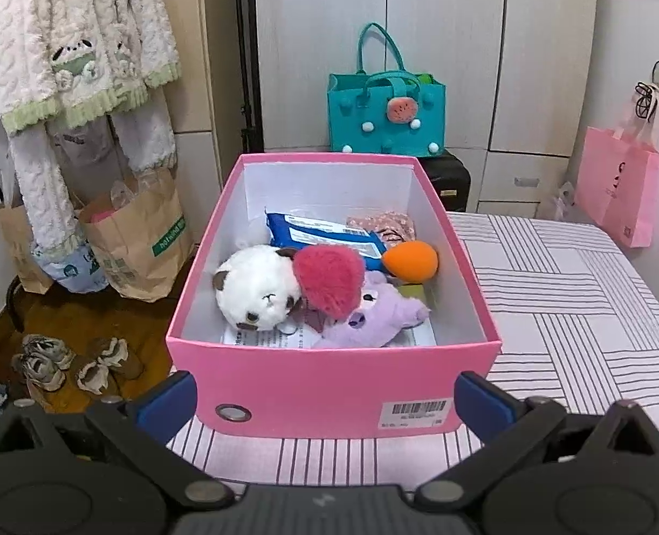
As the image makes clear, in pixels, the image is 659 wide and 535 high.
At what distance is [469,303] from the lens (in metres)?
0.29

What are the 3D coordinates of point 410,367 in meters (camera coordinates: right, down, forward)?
(0.049, 0.060, 0.234)

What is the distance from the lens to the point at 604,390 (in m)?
0.32

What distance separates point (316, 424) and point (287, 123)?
3.296 feet

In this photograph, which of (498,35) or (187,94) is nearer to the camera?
(498,35)

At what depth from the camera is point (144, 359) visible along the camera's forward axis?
3.866ft

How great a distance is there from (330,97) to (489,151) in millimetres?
602

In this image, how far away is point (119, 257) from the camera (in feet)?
3.40

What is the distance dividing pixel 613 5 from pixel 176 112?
4.865ft

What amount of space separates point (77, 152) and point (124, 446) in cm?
144.7

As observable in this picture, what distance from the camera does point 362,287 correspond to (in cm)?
36.0

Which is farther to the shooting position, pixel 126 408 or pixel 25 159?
pixel 25 159

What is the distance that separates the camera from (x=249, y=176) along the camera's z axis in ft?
1.52

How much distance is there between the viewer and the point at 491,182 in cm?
128.3

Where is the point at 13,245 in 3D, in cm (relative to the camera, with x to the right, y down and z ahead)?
(-109.4, -8.6, 107.9)

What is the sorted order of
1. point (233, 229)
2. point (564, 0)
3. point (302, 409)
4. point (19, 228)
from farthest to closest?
point (19, 228) → point (564, 0) → point (233, 229) → point (302, 409)

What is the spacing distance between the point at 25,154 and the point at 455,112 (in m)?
1.17

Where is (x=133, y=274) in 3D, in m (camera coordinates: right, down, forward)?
(-0.574, 0.017, 1.083)

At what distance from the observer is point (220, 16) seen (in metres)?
1.07

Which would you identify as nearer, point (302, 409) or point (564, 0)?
point (302, 409)

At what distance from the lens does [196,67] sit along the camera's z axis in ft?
3.58

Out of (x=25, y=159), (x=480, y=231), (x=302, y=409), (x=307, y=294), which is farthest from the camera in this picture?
(x=25, y=159)

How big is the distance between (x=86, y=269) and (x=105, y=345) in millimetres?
251
